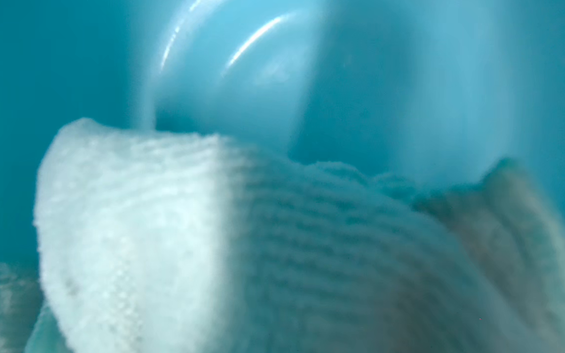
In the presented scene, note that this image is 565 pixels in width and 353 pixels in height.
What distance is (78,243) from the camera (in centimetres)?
7.1

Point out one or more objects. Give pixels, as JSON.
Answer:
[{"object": "pale cloth", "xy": [255, 283]}]

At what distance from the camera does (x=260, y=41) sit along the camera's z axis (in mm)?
110

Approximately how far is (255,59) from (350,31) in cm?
3.2

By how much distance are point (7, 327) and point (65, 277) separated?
34 millimetres

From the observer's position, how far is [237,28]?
0.11 m

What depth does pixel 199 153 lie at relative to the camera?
0.07 metres

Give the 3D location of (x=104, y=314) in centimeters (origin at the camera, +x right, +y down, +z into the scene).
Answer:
(-3.6, 2.7, 7.0)

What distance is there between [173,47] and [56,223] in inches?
2.46

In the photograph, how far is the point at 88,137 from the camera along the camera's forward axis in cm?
7.2

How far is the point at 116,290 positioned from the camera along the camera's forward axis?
0.229 ft

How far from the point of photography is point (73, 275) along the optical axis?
0.07m

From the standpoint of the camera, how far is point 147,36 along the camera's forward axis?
10.8 centimetres

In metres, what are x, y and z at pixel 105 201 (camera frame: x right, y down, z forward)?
(-0.035, 0.005, 0.069)

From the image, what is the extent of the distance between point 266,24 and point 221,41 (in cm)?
1.5
